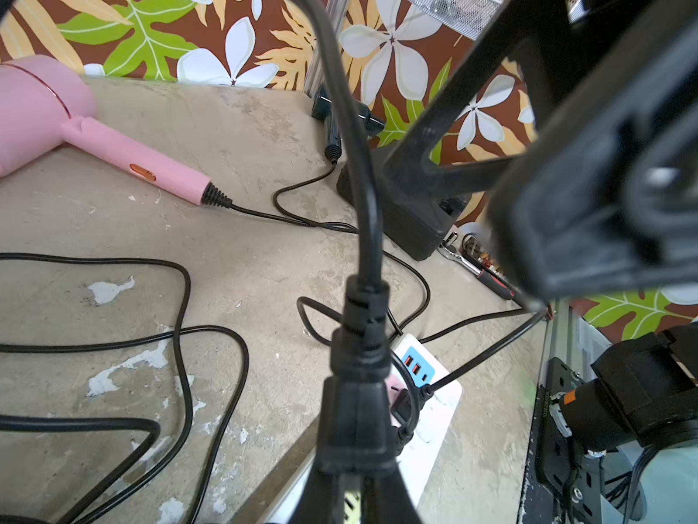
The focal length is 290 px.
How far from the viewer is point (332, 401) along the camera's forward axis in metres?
0.067

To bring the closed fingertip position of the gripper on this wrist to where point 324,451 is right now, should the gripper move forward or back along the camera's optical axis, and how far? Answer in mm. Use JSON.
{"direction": "back", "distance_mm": 31}

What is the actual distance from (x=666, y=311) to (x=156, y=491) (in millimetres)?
749

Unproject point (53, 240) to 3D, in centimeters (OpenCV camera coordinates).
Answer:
(-24.8, -1.7, 25.3)

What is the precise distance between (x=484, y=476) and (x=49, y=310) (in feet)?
1.280

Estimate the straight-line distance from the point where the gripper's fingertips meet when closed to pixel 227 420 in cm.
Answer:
16.8

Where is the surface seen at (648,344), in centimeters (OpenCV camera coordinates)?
(29.7, 7.7, 28.3)

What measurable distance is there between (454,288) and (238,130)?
0.425m

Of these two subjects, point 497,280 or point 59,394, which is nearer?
point 59,394

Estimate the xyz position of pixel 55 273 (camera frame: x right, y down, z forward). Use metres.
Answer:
(-0.232, 0.008, 0.239)

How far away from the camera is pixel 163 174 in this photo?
31.4cm

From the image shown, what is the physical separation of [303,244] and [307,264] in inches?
1.23

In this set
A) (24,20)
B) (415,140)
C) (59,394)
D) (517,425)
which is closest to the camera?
(415,140)

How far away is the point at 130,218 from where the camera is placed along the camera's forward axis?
29.7cm

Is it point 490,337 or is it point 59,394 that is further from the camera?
point 490,337

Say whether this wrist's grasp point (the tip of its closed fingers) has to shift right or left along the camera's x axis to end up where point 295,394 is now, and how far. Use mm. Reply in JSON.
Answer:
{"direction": "left", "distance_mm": 49}

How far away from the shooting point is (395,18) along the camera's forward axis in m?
0.611

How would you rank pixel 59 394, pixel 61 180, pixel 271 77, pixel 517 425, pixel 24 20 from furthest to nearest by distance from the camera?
pixel 271 77, pixel 24 20, pixel 517 425, pixel 61 180, pixel 59 394

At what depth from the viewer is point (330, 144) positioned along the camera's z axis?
1.748 feet

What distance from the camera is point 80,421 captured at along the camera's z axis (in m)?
0.191

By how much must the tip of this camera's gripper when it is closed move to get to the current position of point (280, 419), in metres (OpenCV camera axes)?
(-0.058, 0.070, 0.144)

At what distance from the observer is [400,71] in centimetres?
64.1

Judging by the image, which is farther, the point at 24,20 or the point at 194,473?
the point at 24,20

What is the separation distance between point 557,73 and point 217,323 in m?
0.277

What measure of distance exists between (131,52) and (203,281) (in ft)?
1.387

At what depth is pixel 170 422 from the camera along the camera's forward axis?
0.210 metres

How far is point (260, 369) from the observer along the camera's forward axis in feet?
0.848
